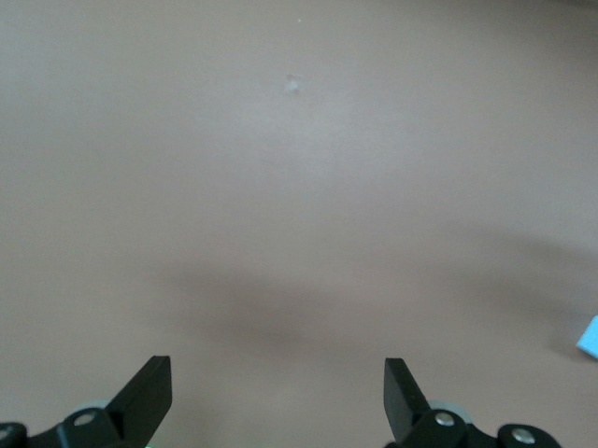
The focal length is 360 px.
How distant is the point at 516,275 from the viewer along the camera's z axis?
1.907 feet

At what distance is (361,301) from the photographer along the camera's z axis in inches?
23.07

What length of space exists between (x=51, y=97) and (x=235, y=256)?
1.207ft

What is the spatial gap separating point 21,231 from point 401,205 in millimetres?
602

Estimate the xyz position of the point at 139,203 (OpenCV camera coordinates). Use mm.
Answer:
(-254, -38, 565)

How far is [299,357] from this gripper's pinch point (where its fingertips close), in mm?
460

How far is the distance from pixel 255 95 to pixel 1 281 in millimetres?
506

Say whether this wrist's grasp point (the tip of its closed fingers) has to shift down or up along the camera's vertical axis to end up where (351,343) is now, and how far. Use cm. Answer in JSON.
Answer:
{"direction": "down", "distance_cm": 12.7}

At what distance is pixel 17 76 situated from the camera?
1.771 ft

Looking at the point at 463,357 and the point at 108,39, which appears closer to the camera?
the point at 108,39

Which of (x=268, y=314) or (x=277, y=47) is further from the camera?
(x=268, y=314)

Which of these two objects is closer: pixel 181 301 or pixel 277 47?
pixel 277 47

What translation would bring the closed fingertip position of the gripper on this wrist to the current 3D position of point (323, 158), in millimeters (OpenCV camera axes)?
(44, -169, 392)

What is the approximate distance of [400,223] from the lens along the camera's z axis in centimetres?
57.0

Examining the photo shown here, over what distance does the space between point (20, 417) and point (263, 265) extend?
493 mm

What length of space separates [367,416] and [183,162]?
0.518 meters

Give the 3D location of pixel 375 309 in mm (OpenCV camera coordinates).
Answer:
(119, 132, 588)

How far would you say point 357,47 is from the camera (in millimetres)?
534

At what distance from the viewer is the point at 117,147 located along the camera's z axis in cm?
55.4

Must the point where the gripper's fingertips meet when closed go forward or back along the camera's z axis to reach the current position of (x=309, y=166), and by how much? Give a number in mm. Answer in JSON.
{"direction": "forward", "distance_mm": 394}

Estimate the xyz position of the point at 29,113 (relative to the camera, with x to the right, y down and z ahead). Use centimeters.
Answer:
(-41.5, -17.5, 54.7)

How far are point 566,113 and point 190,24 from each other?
58.3cm

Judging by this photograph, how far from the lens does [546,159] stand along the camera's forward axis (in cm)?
55.6

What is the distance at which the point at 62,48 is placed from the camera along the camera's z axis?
53.5cm

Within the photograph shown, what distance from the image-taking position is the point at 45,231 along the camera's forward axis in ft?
1.872
